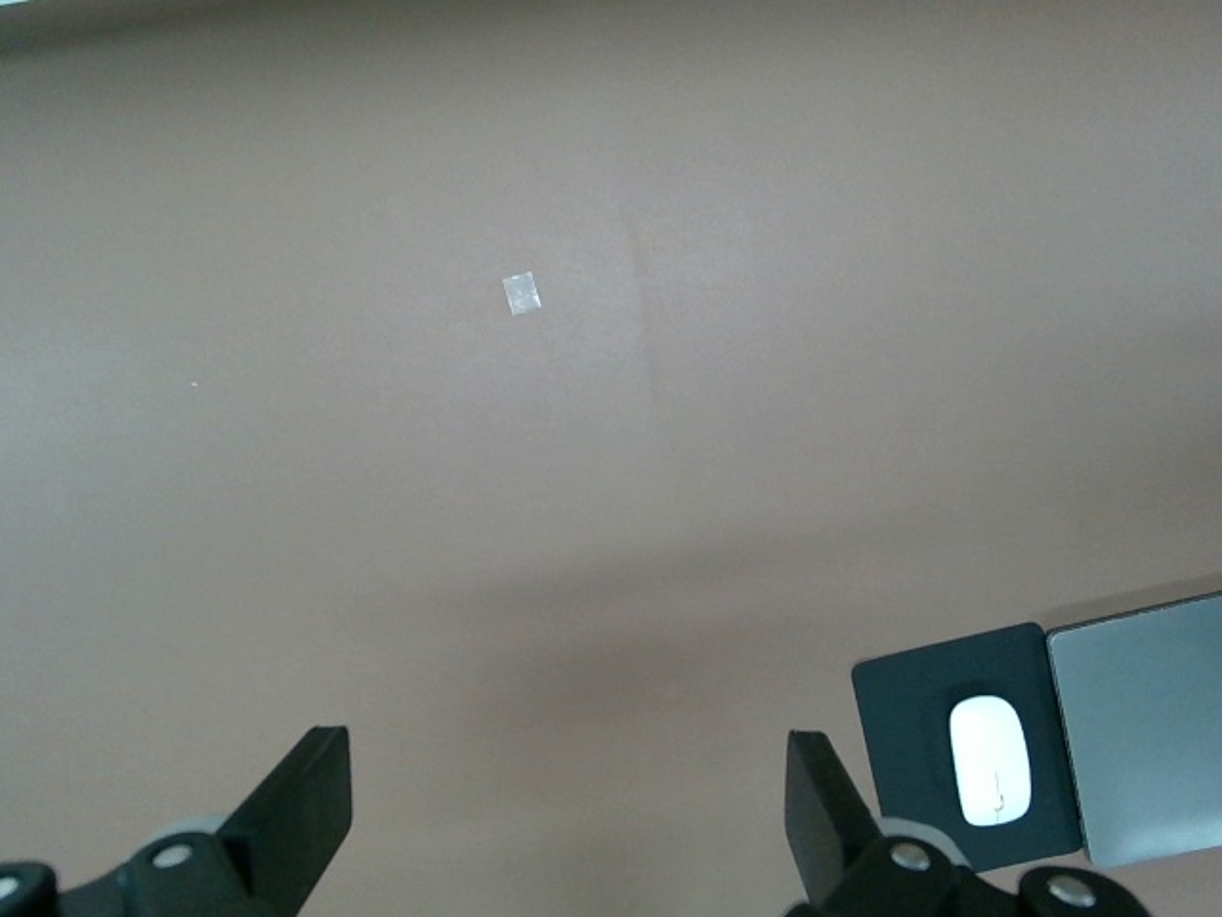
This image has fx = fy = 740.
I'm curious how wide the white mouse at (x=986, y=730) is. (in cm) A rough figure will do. 6cm
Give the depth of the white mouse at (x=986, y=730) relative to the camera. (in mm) 606mm
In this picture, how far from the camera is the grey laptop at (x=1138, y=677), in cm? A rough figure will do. 60cm
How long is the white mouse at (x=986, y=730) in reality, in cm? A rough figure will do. 11cm
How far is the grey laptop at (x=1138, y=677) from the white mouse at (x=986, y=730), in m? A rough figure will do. 0.13m
